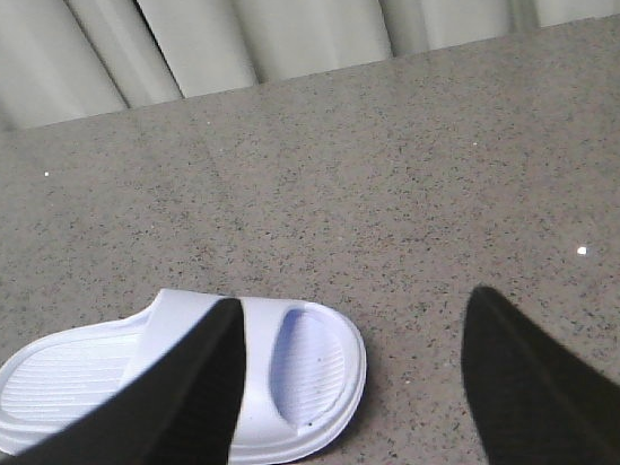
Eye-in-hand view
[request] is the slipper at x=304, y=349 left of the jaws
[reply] Yes
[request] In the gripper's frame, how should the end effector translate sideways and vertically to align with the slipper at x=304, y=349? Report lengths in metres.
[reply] Move the gripper 0.029 metres left and 0.139 metres down.
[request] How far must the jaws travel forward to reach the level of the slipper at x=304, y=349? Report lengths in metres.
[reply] 0.177 metres or so.
